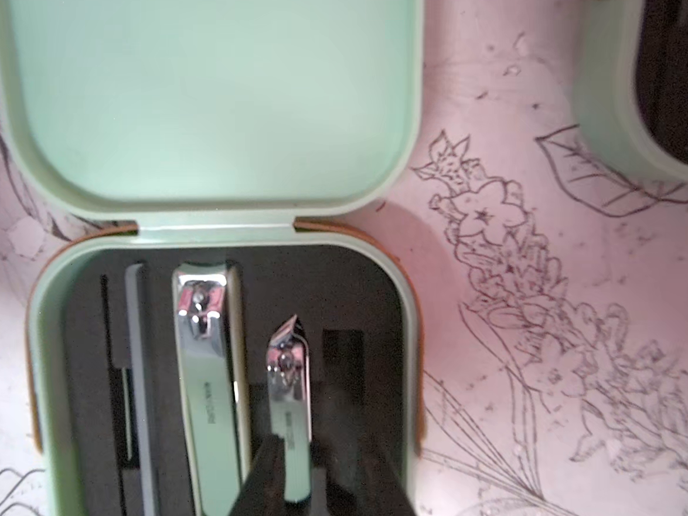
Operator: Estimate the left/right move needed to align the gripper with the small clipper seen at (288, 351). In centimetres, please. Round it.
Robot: 1 centimetre to the left.
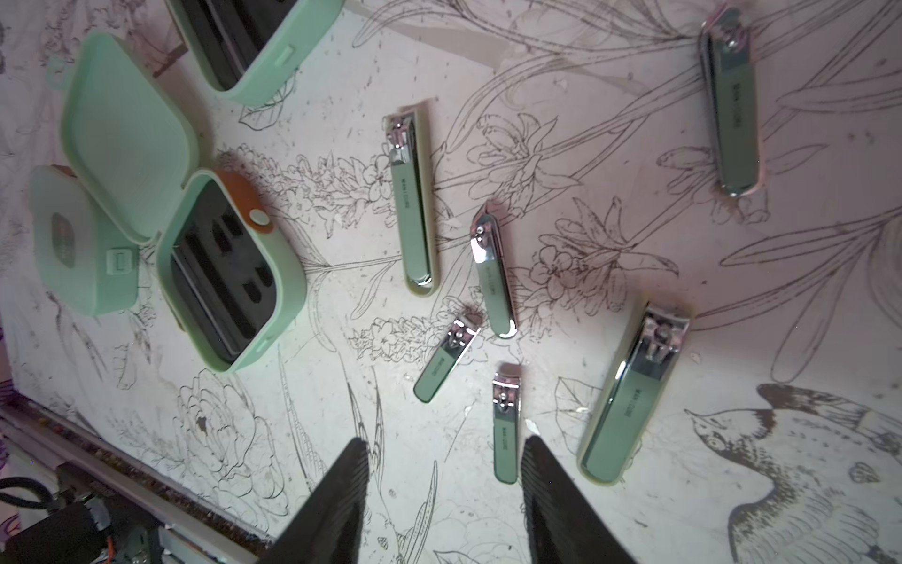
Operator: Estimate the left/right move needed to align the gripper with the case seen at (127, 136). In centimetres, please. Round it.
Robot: 23 centimetres to the left.
